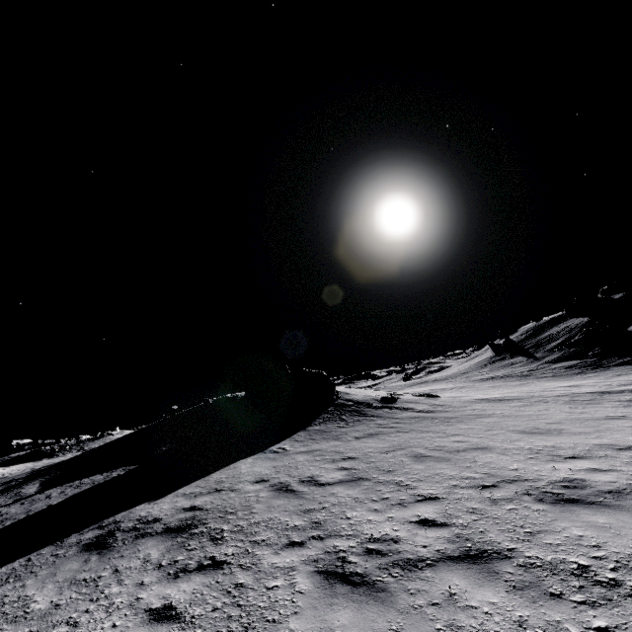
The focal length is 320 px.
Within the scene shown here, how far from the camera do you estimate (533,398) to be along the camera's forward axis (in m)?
20.3

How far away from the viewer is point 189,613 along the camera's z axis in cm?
404

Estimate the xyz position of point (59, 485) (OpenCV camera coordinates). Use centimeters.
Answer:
(-1157, 765, 1427)

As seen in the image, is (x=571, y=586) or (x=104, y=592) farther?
(x=104, y=592)

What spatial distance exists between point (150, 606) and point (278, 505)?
322cm

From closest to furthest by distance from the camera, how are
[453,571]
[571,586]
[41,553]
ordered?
[571,586] < [453,571] < [41,553]

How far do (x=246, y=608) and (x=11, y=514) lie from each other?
12.6 m

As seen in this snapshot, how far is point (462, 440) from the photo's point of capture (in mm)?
10477

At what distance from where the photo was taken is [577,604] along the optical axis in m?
3.23

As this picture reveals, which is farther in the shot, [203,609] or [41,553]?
[41,553]

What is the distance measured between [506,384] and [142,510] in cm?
3436

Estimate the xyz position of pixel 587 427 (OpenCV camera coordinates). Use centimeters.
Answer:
(899, 368, 1048)

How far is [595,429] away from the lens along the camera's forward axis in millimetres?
10094

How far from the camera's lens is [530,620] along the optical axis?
3119mm

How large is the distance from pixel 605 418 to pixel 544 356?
39378mm

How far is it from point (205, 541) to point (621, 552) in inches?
253

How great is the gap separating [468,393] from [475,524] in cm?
2609

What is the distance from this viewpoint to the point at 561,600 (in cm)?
331

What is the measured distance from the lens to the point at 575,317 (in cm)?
5478

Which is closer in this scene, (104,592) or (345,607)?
(345,607)

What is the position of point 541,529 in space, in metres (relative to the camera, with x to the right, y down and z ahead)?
(3.34, 3.17, 4.68)

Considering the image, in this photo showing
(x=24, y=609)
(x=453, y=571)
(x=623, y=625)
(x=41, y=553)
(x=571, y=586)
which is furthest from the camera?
(x=41, y=553)

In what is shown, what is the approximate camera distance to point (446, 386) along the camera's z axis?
42.2 meters
